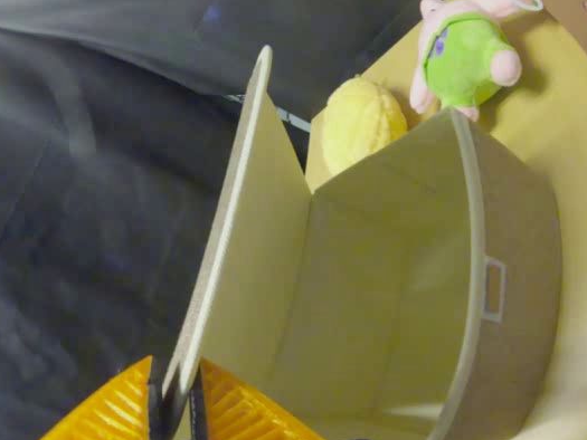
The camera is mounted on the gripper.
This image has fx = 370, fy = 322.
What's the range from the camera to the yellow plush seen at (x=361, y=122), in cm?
Its depth is about 52.1cm.
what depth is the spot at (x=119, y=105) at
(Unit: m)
I'd estimate 0.842m.
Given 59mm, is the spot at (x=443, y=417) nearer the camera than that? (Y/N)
N
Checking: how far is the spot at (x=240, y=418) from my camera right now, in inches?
Its depth is about 3.6in.
